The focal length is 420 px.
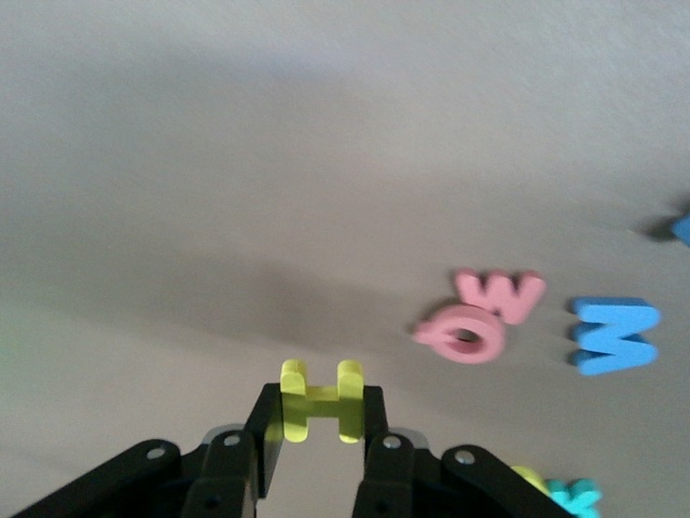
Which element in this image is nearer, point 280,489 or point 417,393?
point 417,393

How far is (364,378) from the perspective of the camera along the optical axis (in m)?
0.222

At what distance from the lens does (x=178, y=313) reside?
0.722 feet

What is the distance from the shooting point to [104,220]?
0.202m

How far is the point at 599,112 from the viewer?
0.154 m

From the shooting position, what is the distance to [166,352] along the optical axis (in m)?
0.233

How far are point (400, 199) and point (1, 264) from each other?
0.215 meters

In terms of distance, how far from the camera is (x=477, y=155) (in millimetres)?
167

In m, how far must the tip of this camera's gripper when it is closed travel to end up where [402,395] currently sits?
0.072

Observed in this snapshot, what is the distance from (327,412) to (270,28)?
5.68 inches

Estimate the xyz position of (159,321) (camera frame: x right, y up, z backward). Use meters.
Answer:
(-0.102, -0.031, -0.224)

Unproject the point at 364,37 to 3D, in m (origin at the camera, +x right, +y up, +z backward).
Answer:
(0.006, 0.084, -0.154)

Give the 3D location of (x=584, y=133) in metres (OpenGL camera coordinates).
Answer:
(0.090, 0.050, -0.158)

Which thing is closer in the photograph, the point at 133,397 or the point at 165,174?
the point at 165,174

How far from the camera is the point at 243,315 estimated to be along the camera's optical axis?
0.215 meters

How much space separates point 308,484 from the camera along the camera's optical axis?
26.5 cm

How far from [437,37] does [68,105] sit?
157 mm

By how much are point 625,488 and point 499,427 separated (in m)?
0.082

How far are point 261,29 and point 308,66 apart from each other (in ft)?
0.072

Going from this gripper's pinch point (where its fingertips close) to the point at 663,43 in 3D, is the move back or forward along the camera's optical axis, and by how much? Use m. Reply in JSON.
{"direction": "back", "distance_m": 0.021}

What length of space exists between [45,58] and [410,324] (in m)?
0.196

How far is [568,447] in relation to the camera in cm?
22.4

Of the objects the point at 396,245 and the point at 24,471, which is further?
the point at 24,471

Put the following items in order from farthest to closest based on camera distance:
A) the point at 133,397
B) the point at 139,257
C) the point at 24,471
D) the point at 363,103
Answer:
the point at 24,471 → the point at 133,397 → the point at 139,257 → the point at 363,103

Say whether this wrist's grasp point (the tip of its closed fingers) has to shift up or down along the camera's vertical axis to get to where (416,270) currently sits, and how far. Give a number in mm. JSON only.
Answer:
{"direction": "up", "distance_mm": 59}

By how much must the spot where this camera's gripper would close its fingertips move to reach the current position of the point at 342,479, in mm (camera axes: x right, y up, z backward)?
(7, -72, -95)

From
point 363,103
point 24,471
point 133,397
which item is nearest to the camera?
point 363,103
